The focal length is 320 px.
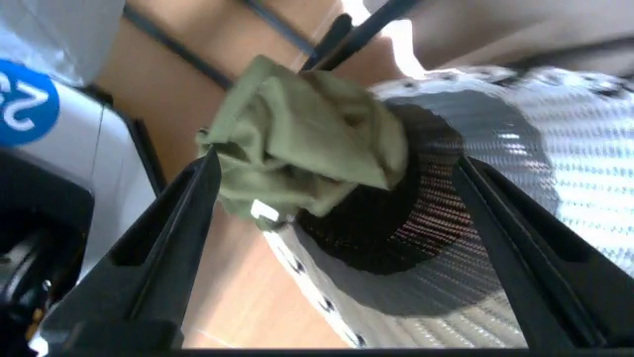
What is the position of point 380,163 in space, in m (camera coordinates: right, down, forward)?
(0.048, -0.012, 0.248)

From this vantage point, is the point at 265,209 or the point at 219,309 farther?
the point at 219,309

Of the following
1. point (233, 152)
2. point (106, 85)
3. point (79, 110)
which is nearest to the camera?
point (233, 152)

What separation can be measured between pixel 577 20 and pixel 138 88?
66.7 cm

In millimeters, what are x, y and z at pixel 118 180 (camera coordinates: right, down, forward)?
(-239, 2, 383)

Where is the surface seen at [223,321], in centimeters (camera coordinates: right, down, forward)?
(-20.6, 31.0, 69.9)

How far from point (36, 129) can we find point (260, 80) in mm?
313

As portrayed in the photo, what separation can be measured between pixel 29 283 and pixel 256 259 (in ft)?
1.270

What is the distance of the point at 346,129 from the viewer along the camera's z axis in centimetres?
23.2

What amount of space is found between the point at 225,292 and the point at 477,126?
1.962ft

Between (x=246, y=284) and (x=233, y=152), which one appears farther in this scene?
(x=246, y=284)

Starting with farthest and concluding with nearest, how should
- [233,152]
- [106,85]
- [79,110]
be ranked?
[106,85]
[79,110]
[233,152]

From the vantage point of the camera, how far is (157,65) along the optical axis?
59.9 cm

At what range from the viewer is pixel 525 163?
53.8cm

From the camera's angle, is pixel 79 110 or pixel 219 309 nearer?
pixel 79 110

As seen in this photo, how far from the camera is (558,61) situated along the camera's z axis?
0.417 metres

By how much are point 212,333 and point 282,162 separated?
24.62 inches

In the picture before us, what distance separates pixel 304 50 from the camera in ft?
2.151

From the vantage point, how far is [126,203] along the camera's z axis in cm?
38.9

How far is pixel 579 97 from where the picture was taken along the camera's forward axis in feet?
1.243

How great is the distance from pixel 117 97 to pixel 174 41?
150mm

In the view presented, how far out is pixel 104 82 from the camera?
58.6 centimetres

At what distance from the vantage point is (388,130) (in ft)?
0.821
